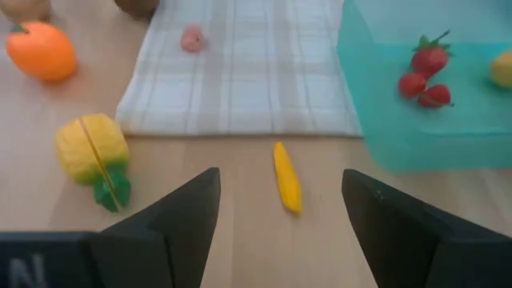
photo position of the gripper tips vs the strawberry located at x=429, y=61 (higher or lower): lower
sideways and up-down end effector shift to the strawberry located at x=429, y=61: 170 mm right, 41 mm up
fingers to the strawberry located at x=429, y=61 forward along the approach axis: 184 mm
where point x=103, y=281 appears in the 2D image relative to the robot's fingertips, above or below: below
